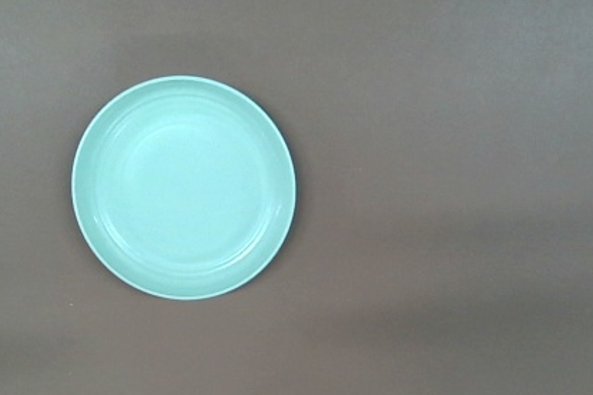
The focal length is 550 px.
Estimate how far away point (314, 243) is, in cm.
53.0
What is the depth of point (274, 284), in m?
0.54
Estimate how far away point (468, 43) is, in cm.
48.1
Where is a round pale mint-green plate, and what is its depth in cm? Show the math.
Position in the image: (184, 171)
Edge pixels: (104, 108), (263, 267)
Size in the image = √((263 − 104)² + (267 − 108)²) = 225 px
Physical size ≈ 19.7 cm
Distance = focal length × physical size / size in the image = 550 × 19.7 / 225 = 48.2 cm
